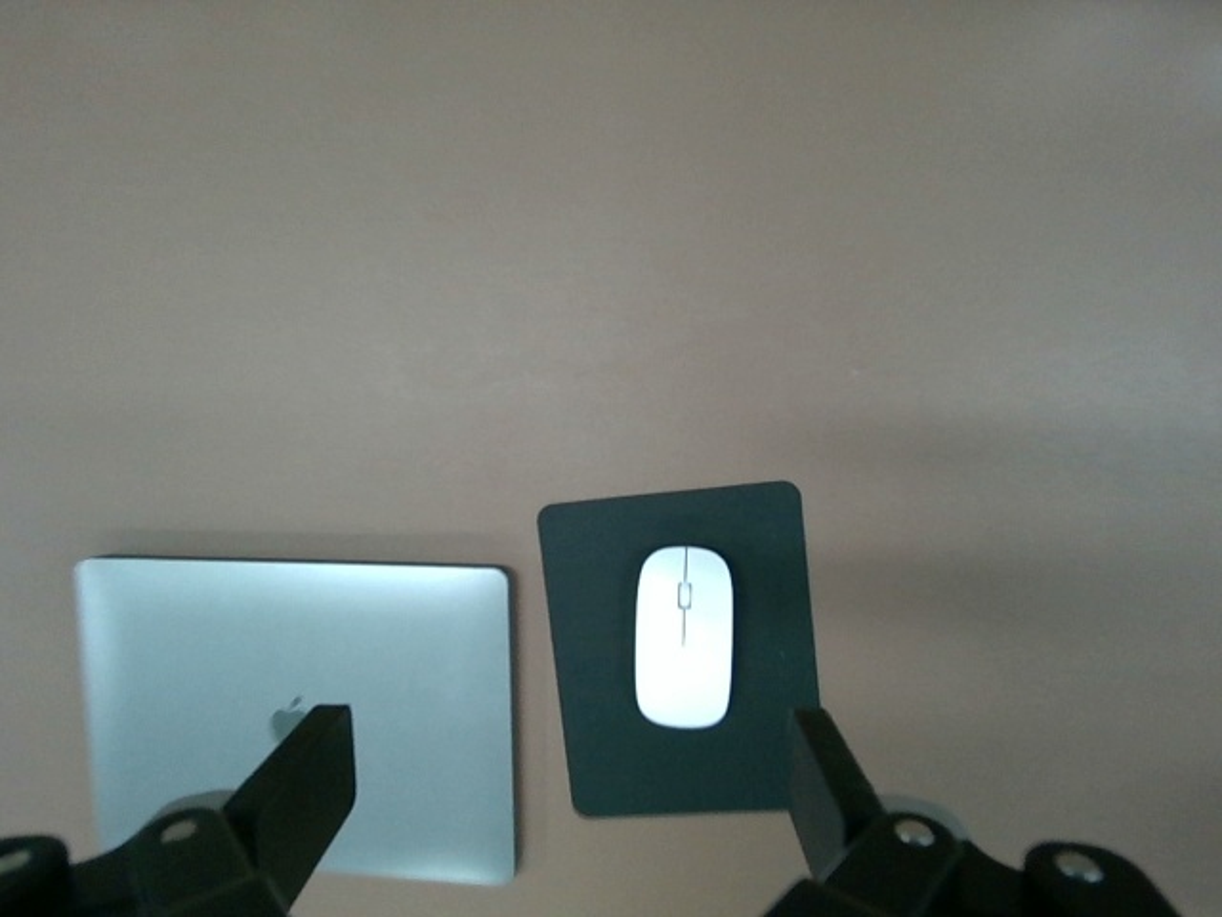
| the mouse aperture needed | 6 cm |
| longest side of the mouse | 11 cm |
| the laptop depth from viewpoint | 49 cm |
